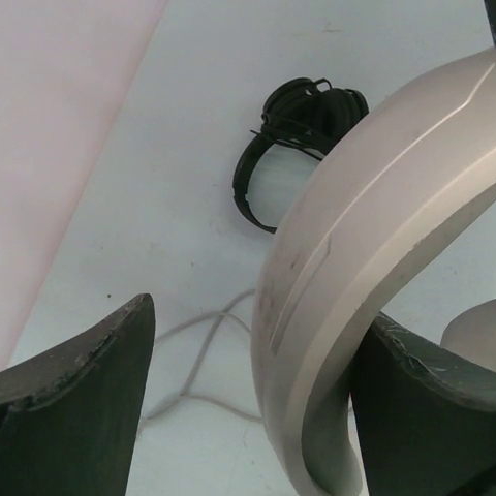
In the left-right direction, the thin black on-ear headphones seen at (311, 116) is displaced from the claw by 0.063 m right.
The thin black on-ear headphones seen at (311, 116) appears at a camera distance of 0.472 m.
